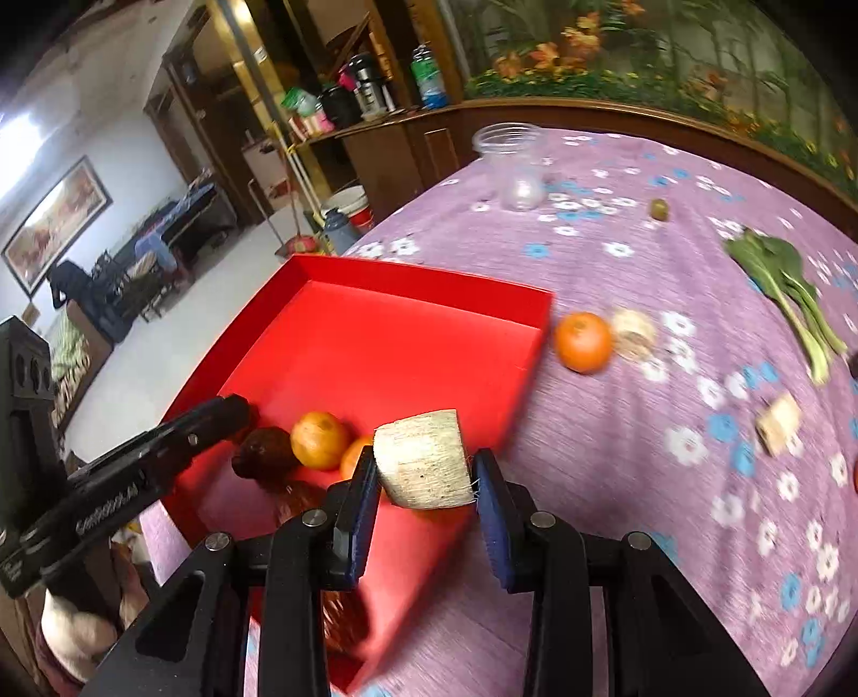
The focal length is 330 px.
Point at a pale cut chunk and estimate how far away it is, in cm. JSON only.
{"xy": [421, 464], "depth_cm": 10.4}
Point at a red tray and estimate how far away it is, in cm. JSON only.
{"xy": [408, 301], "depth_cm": 24.5}
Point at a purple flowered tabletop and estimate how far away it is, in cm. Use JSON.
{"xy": [617, 429], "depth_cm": 15.4}
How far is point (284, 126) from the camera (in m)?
1.402
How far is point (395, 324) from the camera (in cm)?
23.5
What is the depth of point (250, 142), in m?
2.750
